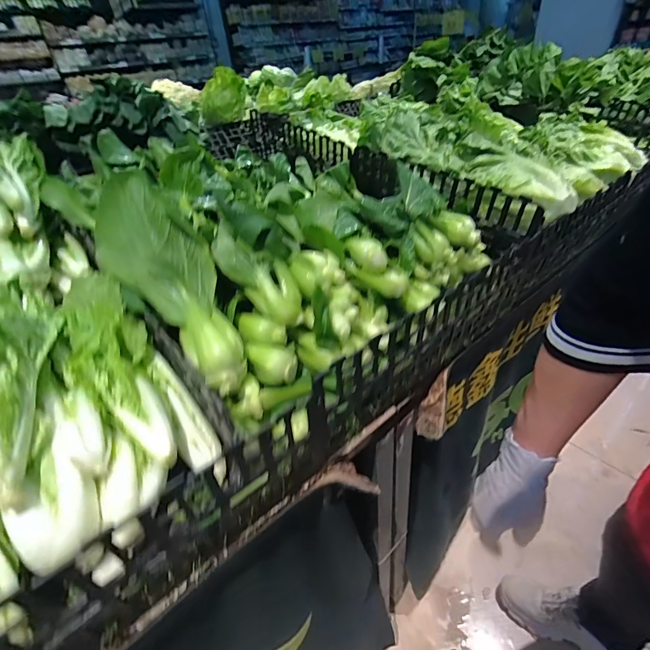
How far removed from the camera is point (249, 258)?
35.4cm

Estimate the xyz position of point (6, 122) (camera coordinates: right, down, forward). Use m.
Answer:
(-0.591, -0.375, 0.668)

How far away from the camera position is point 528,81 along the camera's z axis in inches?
34.70

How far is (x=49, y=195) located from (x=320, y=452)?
442mm

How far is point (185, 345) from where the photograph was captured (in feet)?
1.049

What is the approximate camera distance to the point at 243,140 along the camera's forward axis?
3.217ft

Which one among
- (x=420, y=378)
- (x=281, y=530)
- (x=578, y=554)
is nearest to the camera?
(x=281, y=530)

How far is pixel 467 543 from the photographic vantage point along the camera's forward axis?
0.927m

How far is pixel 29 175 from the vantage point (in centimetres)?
47.3

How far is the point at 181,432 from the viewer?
318mm

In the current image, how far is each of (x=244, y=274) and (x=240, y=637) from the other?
1.251 feet

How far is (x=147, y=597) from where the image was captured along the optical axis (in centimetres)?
26.3

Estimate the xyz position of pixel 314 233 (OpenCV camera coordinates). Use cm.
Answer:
(-1.2, -11.1, 43.6)

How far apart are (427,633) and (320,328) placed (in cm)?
84.1

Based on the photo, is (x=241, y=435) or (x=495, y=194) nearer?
(x=241, y=435)

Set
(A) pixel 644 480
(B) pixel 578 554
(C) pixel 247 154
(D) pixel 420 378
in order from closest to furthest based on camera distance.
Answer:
1. (D) pixel 420 378
2. (A) pixel 644 480
3. (C) pixel 247 154
4. (B) pixel 578 554

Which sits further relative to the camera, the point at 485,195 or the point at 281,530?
the point at 485,195

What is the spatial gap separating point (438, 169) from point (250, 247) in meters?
0.415

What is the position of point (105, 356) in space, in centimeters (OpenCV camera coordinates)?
(-19.6, 2.8, 32.2)

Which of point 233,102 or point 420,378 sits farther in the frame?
point 233,102

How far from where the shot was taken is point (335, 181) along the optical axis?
0.638m

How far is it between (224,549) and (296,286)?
0.791 ft
